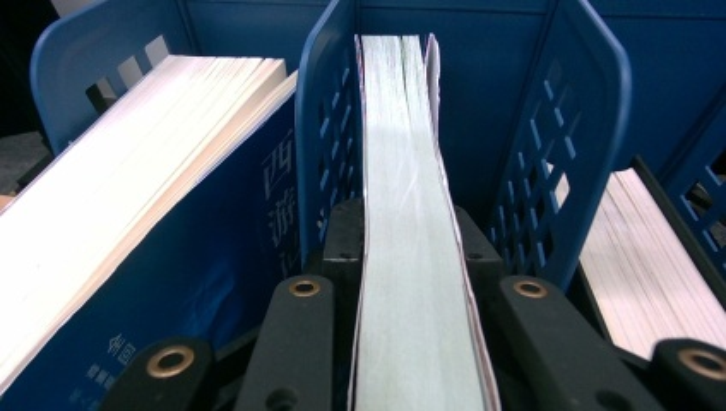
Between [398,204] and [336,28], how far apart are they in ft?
0.245

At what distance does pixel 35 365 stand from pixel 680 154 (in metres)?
0.249

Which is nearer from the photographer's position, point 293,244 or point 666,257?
point 666,257

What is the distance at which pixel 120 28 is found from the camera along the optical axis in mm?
139

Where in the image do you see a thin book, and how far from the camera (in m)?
[411,257], 0.078 m

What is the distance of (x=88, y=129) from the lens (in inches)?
4.93

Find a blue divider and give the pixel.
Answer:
(331, 129)

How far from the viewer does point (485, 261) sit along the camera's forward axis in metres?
0.079

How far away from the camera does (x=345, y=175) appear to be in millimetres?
179

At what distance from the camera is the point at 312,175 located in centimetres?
11.2

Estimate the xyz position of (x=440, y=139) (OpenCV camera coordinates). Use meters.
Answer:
(0.042, -0.035, 0.198)

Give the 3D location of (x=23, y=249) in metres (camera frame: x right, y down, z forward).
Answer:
(-0.083, 0.011, 0.090)

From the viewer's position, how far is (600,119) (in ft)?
0.328

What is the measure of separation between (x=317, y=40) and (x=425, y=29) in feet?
0.238

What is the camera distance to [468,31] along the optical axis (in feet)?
0.519

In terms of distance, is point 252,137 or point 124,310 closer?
point 124,310

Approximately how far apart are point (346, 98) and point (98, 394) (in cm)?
13.1

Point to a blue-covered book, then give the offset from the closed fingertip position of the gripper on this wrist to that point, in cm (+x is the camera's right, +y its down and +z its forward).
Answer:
(129, 225), offset (-6.9, -0.1, -1.7)

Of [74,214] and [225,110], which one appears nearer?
[74,214]

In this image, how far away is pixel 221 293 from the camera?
5.51 inches
